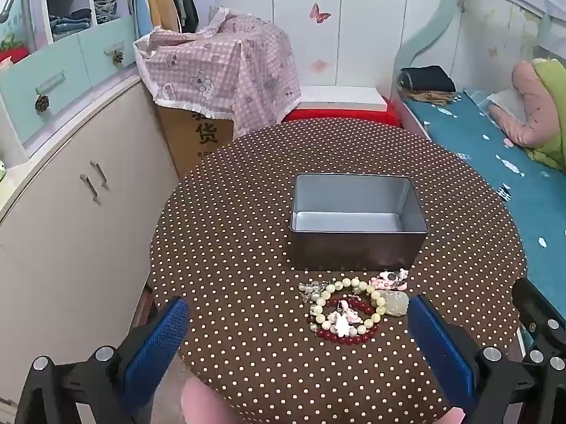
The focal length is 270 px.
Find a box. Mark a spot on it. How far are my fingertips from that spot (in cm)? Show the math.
Where the fingertips would meet: pixel (301, 293), depth ≈ 13.1 cm
Box: pixel (352, 222), depth ≈ 35.7 cm
Ahead = object depth − fingertip depth = 35.7 − 13.1 = 22.6 cm
Right of the fingertips ≈ 6.8 cm
Down from the fingertips ≈ -3.5 cm
Distance = √(ahead² + right² + down²) = √(22.6² + 6.8² + (-3.5)²) = 23.9 cm
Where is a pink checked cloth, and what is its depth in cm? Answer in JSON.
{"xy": [233, 69], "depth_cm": 85.5}
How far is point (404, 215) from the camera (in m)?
0.338
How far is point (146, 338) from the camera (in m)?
0.072
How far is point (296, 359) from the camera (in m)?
0.240
